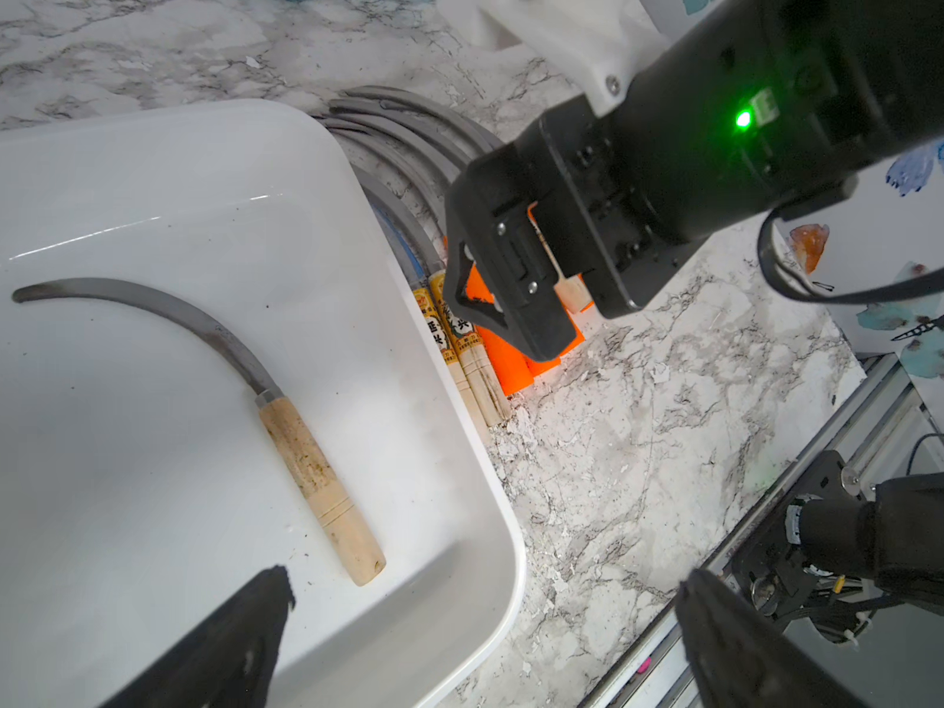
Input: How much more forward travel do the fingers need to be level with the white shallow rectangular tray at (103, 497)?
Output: 4.6 inches.
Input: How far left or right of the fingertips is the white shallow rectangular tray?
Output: Left 8.9 inches.
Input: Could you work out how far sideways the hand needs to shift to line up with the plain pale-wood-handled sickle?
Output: Left 3.7 inches.
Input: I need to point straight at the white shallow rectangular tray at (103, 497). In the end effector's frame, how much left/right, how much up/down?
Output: Left 8.9 inches, then down 3.5 inches.
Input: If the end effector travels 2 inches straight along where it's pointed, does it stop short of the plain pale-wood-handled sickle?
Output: Yes.
